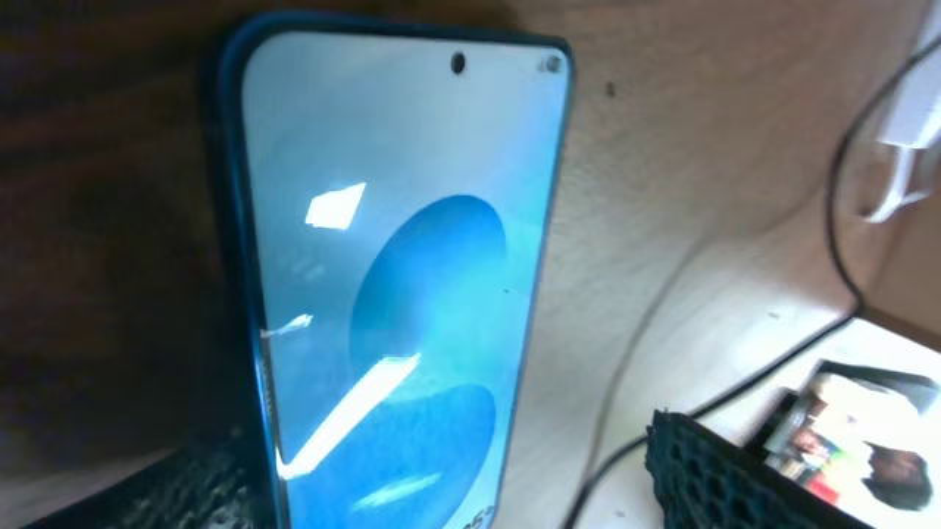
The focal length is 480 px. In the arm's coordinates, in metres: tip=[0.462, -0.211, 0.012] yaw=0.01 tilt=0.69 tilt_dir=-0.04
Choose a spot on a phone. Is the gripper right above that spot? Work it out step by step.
Phone: pixel (399, 296)
Where the gripper would land: (423, 393)
Gap right in the image: about -0.005 m
Gap up in the image: about 0.027 m
Image right, in the arm's axes = (cos(yaw), sin(yaw)) = (cos(0.01), sin(0.01)) = (1.000, 0.010)
Image up, in the arm's axes = (-sin(yaw), cos(yaw)) = (-0.010, 1.000)
Move = gap right * image right + gap up * image up = -0.005 * (1.000, 0.010) + 0.027 * (-0.010, 1.000) = (-0.005, 0.027) m
New position = tip + move = (0.462, -0.211) + (-0.005, 0.027) = (0.457, -0.184) m
Length of the move = sqrt((-0.005)^2 + 0.027^2) = 0.027 m
Lined up (within 0.02 m)? 0.027 >= 0.02, so no
